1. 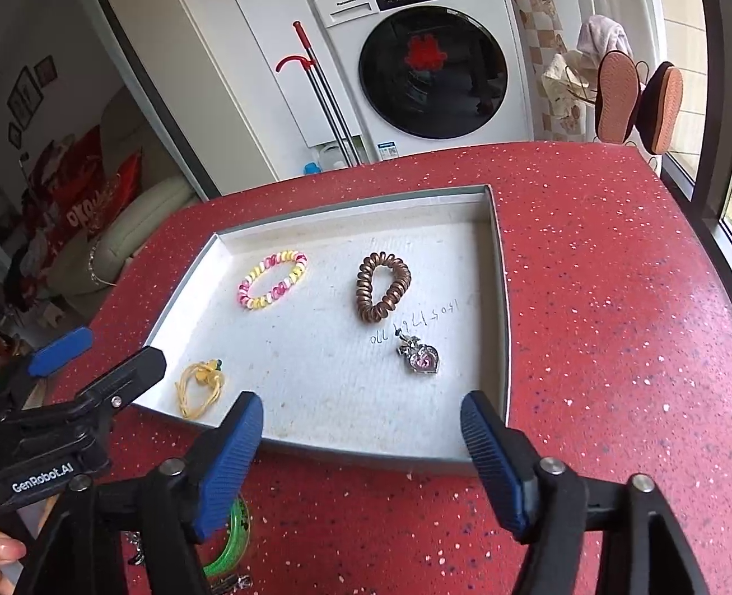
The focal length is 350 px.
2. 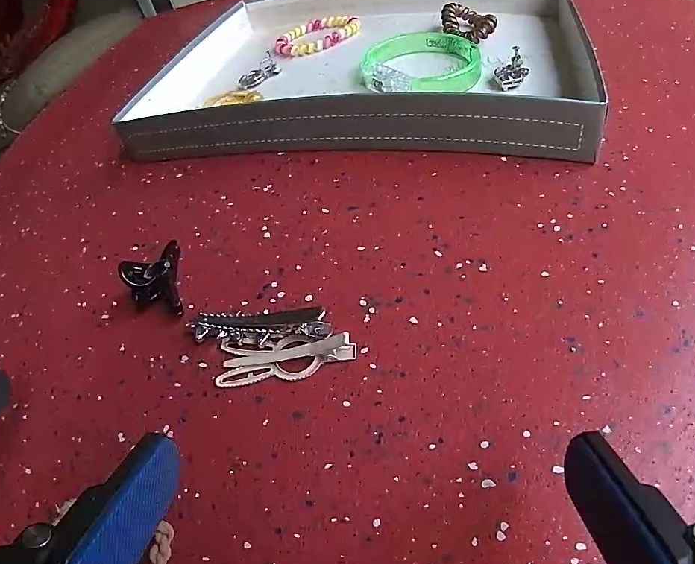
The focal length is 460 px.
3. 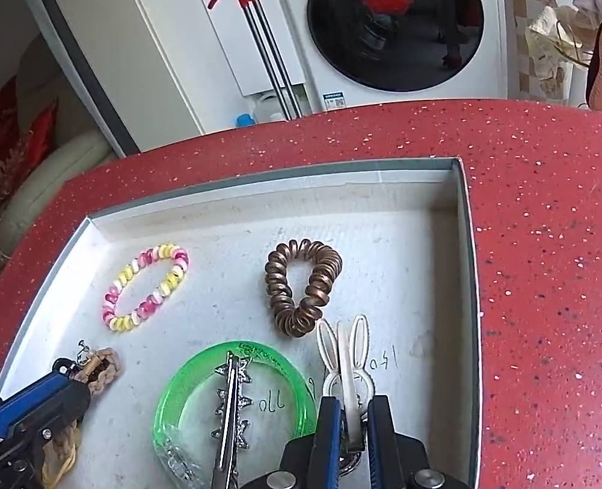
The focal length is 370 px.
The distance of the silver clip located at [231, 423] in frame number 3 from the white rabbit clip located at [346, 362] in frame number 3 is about 5 centimeters.
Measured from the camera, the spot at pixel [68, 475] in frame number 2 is 16 centimeters away.
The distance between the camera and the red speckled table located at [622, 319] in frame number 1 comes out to 18 centimeters.
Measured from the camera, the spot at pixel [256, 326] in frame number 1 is 28 centimeters away.
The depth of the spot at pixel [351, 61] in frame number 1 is 97 centimeters.
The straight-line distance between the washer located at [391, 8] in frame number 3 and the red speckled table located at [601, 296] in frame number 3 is 101 centimeters.
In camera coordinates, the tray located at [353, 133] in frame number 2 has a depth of 23 centimeters.
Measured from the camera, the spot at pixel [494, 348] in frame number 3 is 14 centimeters away.
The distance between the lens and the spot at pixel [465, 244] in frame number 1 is 26 centimeters.
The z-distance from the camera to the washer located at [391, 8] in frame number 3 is 86 centimeters.
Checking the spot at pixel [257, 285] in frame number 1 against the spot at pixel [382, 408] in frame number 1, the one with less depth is the spot at pixel [382, 408] in frame number 1.
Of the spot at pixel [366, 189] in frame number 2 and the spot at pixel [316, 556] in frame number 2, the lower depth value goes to the spot at pixel [316, 556] in frame number 2.
